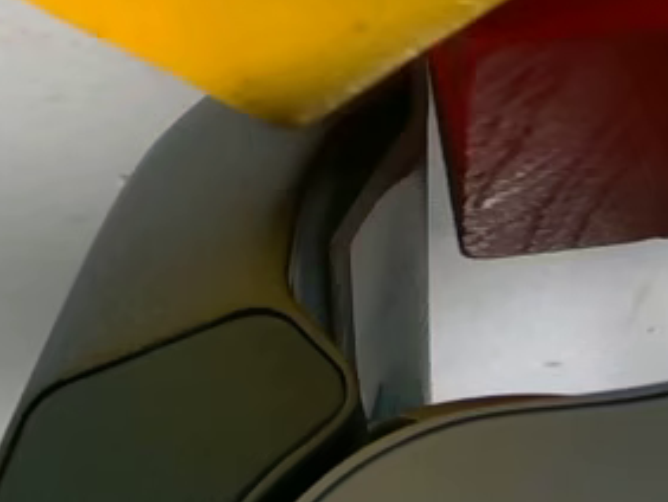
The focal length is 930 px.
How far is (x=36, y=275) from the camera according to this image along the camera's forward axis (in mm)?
188

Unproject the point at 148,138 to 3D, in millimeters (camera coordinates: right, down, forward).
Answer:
(-30, -18, 151)

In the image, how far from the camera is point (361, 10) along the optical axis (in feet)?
0.24

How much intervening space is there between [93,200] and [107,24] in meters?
0.10

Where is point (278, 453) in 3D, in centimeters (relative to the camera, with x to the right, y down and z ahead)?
(-0.4, 1.4, 6.7)

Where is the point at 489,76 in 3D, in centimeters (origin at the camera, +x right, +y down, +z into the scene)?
(1.4, -1.5, 8.0)

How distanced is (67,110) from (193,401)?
0.277 ft

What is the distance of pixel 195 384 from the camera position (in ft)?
0.24

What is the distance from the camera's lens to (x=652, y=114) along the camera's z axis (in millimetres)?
85

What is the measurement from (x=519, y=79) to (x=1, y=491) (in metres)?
0.05

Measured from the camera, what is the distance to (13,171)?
0.16 m

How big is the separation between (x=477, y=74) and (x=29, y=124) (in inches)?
3.48

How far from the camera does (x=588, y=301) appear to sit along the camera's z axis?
8.90 inches

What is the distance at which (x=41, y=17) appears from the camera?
0.410ft

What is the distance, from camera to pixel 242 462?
67 millimetres

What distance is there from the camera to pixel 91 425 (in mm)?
71
